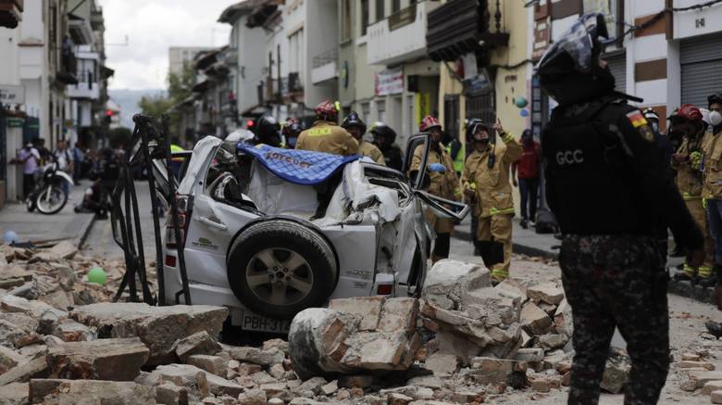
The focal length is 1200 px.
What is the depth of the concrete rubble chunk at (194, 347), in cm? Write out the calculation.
Opposite edges: (173, 351), (218, 342)
Real size ≈ 27.7 cm
Size in the image = √((218 − 173)² + (351 − 342)²) = 46 px
Distance = focal length × real size / size in the image = 1200 × 27.7 / 46 = 722.6 cm
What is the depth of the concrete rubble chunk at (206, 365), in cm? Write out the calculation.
Opposite edges: (187, 356), (227, 372)
Real size ≈ 25.4 cm
Size in the image = √((227 − 187)² + (372 − 356)²) = 43 px
Distance = focal length × real size / size in the image = 1200 × 25.4 / 43 = 708.8 cm
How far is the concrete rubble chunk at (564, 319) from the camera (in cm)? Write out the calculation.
Opposite edges: (565, 297), (567, 336)
Real size ≈ 26.7 cm
Size in the image = √((567 − 565)² + (336 − 297)²) = 39 px
Distance = focal length × real size / size in the image = 1200 × 26.7 / 39 = 821.5 cm
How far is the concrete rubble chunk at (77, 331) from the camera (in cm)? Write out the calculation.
Opposite edges: (58, 324), (95, 339)
Real size ≈ 25.4 cm
Size in the image = √((95 − 58)² + (339 − 324)²) = 40 px
Distance = focal length × real size / size in the image = 1200 × 25.4 / 40 = 762.0 cm
